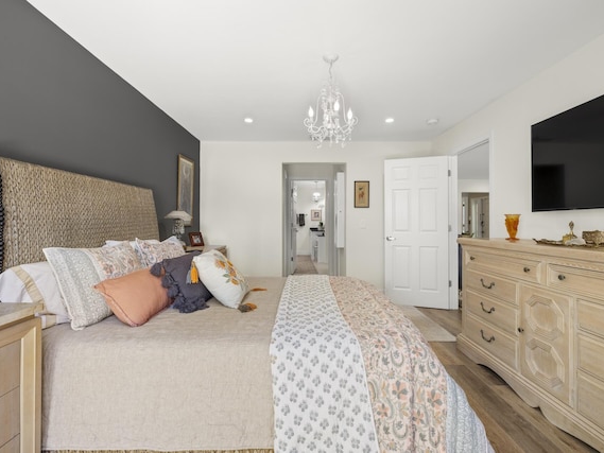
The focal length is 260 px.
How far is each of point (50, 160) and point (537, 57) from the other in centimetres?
354

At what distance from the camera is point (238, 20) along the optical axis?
5.30 feet

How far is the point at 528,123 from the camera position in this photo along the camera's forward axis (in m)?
2.29

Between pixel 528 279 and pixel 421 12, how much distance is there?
1.79 meters

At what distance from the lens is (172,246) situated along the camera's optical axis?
204 centimetres

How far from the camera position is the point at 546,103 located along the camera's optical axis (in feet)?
6.94

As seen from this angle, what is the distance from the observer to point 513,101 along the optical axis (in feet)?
8.07

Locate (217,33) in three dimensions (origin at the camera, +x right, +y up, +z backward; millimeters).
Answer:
(-568, 1290, -1724)

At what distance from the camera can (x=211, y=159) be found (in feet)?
13.3

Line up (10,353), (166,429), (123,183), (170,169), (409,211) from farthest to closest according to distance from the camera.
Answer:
1. (409,211)
2. (170,169)
3. (123,183)
4. (166,429)
5. (10,353)

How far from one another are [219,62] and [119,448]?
7.93 feet

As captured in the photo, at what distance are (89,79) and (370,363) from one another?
2.64 metres

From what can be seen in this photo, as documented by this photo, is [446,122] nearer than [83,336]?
No

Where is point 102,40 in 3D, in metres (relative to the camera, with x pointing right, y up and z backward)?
(-1.40, 1.30, -1.80)

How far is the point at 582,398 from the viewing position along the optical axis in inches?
53.4

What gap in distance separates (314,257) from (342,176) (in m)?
4.41

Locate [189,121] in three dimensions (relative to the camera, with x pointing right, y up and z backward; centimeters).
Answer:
(-143, 133, -328)

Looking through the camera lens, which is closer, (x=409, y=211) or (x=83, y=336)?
(x=83, y=336)

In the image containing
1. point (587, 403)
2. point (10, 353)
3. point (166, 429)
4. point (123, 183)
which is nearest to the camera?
point (10, 353)

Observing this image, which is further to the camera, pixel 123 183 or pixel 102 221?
pixel 123 183

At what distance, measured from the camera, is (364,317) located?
4.30ft

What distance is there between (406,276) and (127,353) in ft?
11.3

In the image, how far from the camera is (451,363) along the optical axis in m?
2.14
